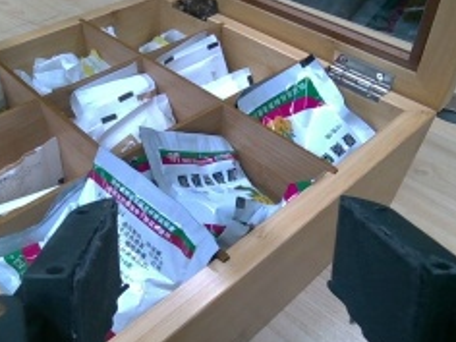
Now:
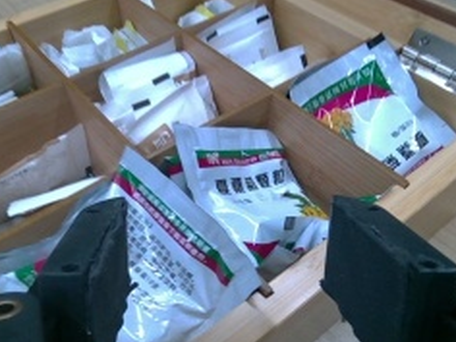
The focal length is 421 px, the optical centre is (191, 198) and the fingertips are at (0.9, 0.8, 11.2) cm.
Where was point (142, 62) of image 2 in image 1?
[108, 83]
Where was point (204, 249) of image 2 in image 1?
[170, 228]
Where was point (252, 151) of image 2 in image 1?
[208, 153]
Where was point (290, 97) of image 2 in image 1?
[238, 106]
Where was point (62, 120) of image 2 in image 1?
[37, 134]
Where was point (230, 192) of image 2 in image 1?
[191, 185]
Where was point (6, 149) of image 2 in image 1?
out of view
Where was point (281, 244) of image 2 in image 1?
[234, 219]
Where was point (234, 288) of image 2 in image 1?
[197, 259]
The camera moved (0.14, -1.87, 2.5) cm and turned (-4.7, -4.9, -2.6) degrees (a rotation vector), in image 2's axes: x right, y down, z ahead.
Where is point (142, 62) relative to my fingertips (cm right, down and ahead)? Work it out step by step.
Same point in image 1: (108, 83)
Lens distortion: small
Corrected for the turn = (108, 83) rotated by (4.7, 4.9, 2.6) degrees = (149, 44)
Shift in y = 44 - 62 = -18 px
Pixels from centre = 44 - 198 = -154 px
Depth = (focal length * move down - pixels from centre * move ahead) / shift = (421 * (-1.87) - (-154) * 2.5) / (-18) = (-787.27 - (-385)) / (-18) = -402.27 / (-18) = 22.3 cm
Right of the camera = (x - centre x) * depth / focal length = (142 - 191) * 22.3 / 421 = -2.6 cm
Down from the camera = (y - centre y) * depth / focal length = (62 - 198) * 22.3 / 421 = -7.2 cm
From the fingertips = (right, down, depth) - fingertips = (-2.6, -7.2, 22.3) - (0.9, 0.8, 11.2) = (-3.5, -8.0, 11.1) cm
Between the fingers? no
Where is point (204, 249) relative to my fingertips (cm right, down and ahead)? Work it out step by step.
Same point in image 1: (170, 228)
Lens distortion: small
Corrected for the turn = (170, 228) rotated by (4.7, 4.9, 2.6) degrees = (205, 193)
Shift in y = 193 - 249 = -56 px
Pixels from centre = 193 - 198 = -5 px
Depth = (focal length * move down - pixels from centre * move ahead) / shift = (421 * (-1.87) - (-5) * 2.5) / (-56) = (-787.27 - (-12.5)) / (-56) = -774.77 / (-56) = 13.8 cm
Right of the camera = (x - centre x) * depth / focal length = (204 - 191) * 13.8 / 421 = 0.4 cm
Down from the camera = (y - centre y) * depth / focal length = (249 - 198) * 13.8 / 421 = 1.7 cm
From the fingertips = (right, down, depth) - fingertips = (0.4, 1.7, 13.8) - (0.9, 0.8, 11.2) = (-0.5, 0.9, 2.6) cm
Between the fingers? no
